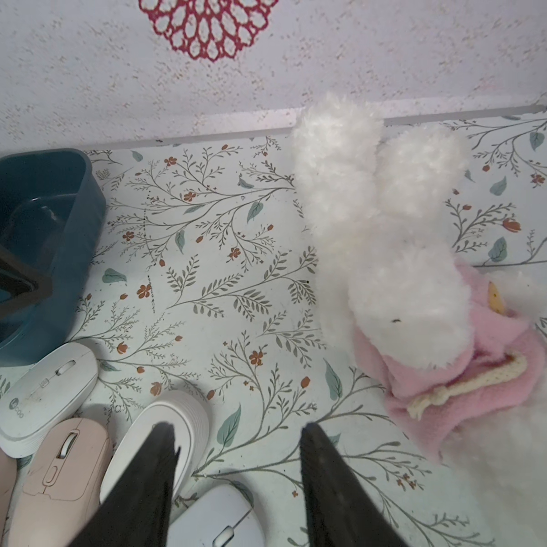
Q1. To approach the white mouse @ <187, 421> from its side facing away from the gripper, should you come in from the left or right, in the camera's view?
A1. left

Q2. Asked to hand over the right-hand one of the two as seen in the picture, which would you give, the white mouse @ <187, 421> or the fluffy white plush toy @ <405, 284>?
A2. the fluffy white plush toy

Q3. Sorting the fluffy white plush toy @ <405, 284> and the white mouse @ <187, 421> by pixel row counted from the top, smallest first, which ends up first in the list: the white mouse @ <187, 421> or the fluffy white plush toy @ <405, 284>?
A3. the fluffy white plush toy

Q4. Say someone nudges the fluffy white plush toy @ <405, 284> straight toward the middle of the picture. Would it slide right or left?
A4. left

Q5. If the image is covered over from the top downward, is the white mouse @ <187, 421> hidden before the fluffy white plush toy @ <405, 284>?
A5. no

